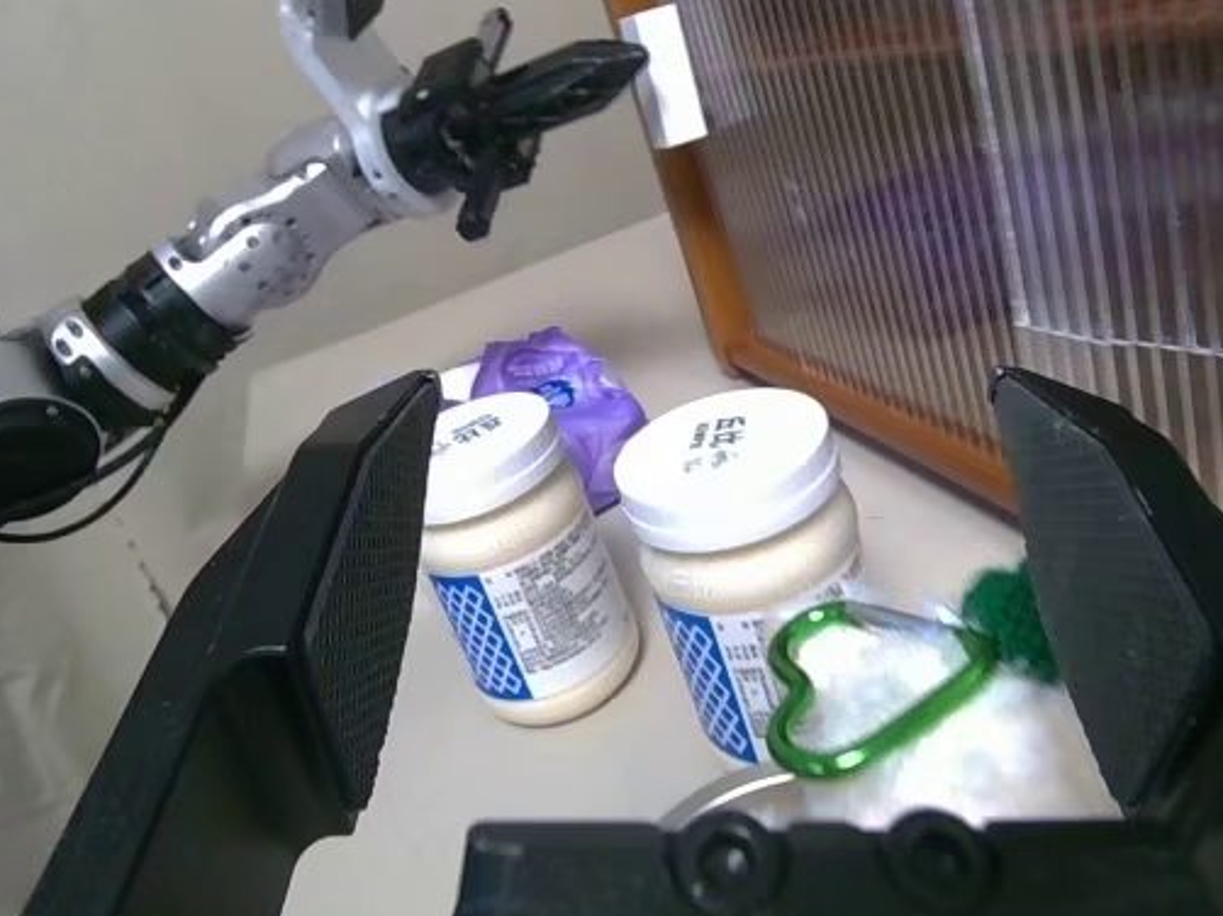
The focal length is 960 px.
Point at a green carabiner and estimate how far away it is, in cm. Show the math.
Location: (814, 763)
Endpoints: (788, 690), (978, 690)
Size in the image = 978 − 788 = 190 px
Physical size ≈ 3.1 cm
Depth = focal length × physical size ÷ size in the image = 960 × 3.1 ÷ 190 = 15.7 cm
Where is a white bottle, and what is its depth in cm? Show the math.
Location: (529, 590)
Endpoints: (457, 409), (577, 717)
Size in the image = √((577 − 457)² + (717 − 409)²) = 331 px
Physical size ≈ 10.3 cm
Depth = focal length × physical size ÷ size in the image = 960 × 10.3 ÷ 331 = 29.9 cm
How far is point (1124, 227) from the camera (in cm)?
22.1
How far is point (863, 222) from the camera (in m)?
0.327
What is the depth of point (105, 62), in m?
0.881
